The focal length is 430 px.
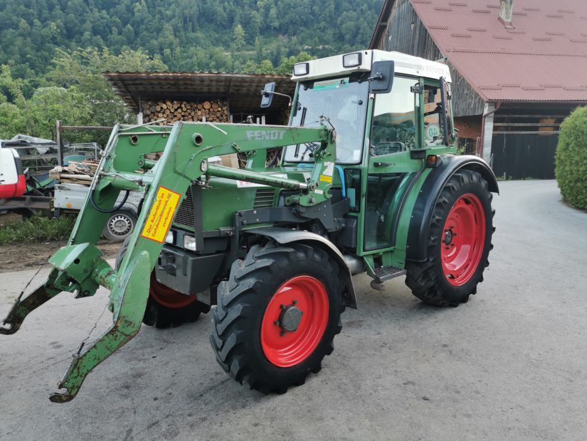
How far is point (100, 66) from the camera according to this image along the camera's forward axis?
25.5m

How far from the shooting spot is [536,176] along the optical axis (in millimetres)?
17766

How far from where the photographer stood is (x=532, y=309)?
14.1 feet

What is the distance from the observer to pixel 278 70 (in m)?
37.9

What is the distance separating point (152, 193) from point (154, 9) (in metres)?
71.4

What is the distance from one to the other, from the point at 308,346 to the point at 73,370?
1535 mm

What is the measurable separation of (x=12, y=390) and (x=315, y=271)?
7.45 ft

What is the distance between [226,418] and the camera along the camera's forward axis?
264 cm

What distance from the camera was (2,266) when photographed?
6.18 meters

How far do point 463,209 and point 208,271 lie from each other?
2.92 m

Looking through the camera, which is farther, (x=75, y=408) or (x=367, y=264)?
(x=367, y=264)

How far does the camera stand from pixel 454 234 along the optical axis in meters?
4.55

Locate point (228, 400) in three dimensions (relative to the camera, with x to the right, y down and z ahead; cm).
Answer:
(-43, 119, 283)

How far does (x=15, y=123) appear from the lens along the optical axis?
703 inches

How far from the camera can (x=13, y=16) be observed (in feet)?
151

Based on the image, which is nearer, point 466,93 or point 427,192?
point 427,192

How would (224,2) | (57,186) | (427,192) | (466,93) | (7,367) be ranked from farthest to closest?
(224,2) > (466,93) > (57,186) > (427,192) > (7,367)

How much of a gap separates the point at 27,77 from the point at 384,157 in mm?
43200

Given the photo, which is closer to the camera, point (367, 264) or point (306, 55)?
point (367, 264)

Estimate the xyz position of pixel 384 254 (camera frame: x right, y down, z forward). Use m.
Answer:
(0.87, 0.33, 4.08)

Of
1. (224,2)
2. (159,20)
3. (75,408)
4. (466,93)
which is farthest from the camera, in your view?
(224,2)

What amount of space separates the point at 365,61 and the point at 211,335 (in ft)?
8.26

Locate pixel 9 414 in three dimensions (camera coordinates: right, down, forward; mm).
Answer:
(-1798, 1226, 2705)
